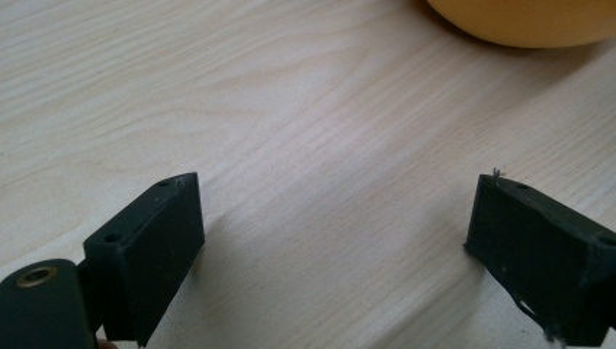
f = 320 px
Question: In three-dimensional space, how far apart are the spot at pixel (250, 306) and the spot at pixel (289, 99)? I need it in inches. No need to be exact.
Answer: Approximately 3 inches.

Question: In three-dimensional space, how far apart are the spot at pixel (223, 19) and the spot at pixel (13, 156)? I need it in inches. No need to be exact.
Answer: Approximately 4 inches.

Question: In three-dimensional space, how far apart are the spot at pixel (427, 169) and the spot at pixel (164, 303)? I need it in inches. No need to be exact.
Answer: Approximately 4 inches.

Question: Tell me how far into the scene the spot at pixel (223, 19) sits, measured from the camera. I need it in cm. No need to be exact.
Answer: Close to 15 centimetres.

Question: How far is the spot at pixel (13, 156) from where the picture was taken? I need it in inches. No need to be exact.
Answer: I'd estimate 5 inches.

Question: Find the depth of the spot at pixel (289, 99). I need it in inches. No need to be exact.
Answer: It's roughly 5 inches from the lens.

